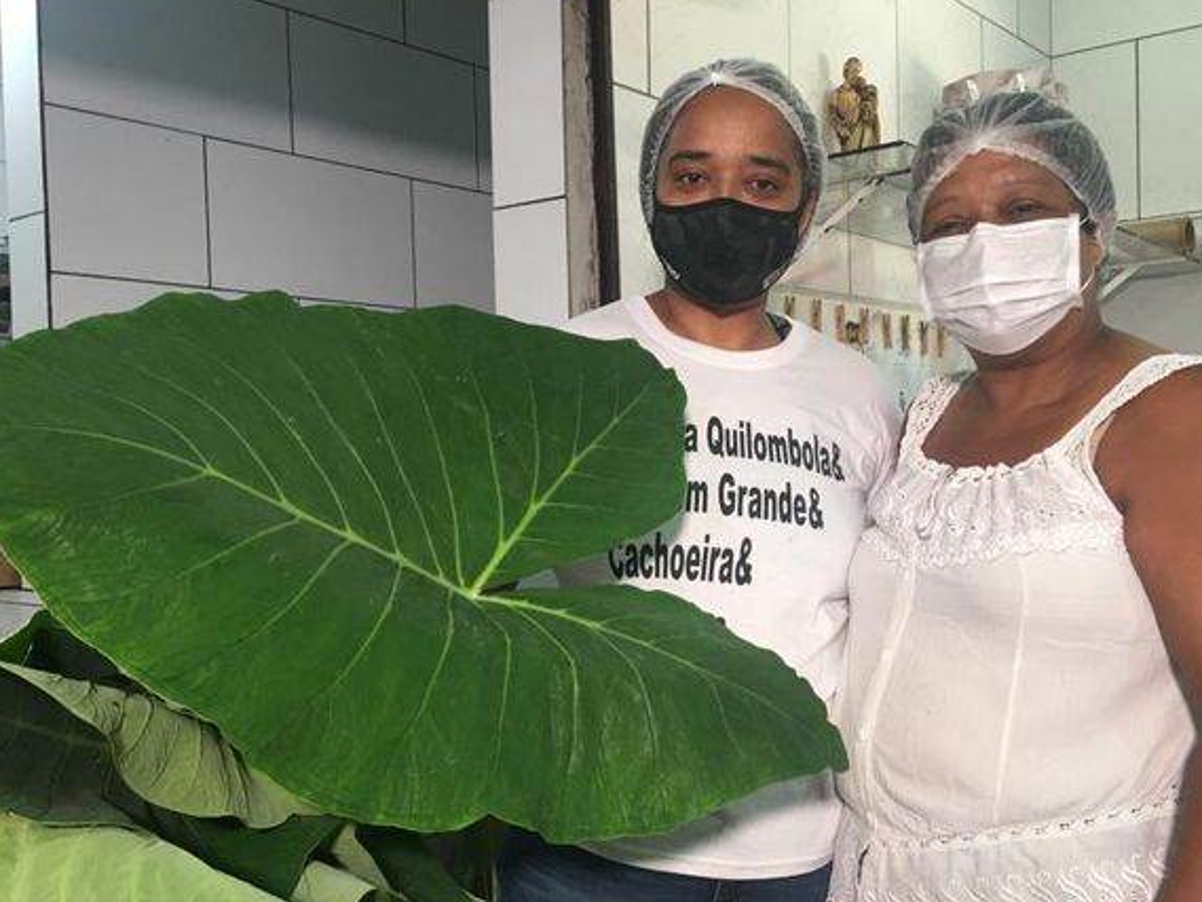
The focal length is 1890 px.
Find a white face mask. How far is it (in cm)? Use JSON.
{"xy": [1002, 282], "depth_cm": 173.3}
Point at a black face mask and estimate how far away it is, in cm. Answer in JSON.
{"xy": [723, 250], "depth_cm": 182.9}
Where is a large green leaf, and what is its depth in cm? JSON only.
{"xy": [379, 554], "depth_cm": 130.0}
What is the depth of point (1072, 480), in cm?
163.2
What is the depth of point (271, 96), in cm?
284.4
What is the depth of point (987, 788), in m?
1.64
